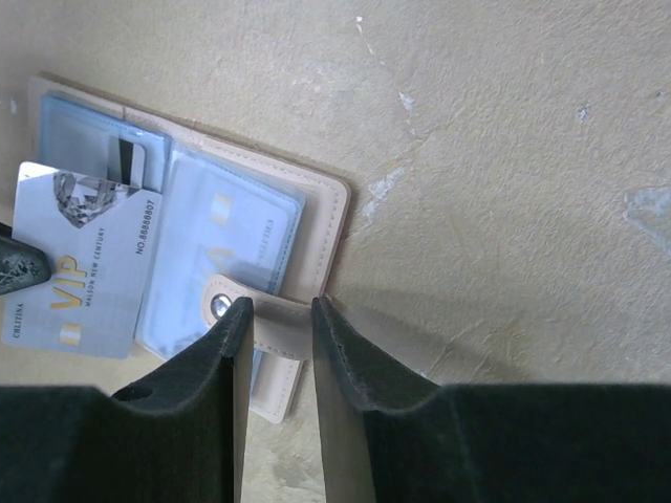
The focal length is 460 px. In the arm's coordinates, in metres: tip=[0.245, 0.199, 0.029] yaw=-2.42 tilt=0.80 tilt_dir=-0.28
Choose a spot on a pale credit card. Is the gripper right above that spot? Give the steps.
Pale credit card: at (84, 219)
Going straight down, the gripper lands at: (297, 295)
Offset right in the image ≈ -0.088 m
Offset up in the image ≈ 0.023 m
Image right, in the arm's axes = (cos(yaw), sin(yaw)) = (cos(-2.42), sin(-2.42)) = (-0.751, -0.661)
Image up, in the arm's axes = (-sin(yaw), cos(yaw)) = (0.661, -0.751)
Move = offset right × image right + offset up × image up = -0.088 × (-0.751, -0.661) + 0.023 × (0.661, -0.751) = (0.081, 0.041) m
Goal = tip + move = (0.245, 0.199) + (0.081, 0.041) = (0.326, 0.240) m
Length of the move = √(0.081² + 0.041²) = 0.091 m
Lined up (within 0.02 m)? 0.091 ≥ 0.02, so no
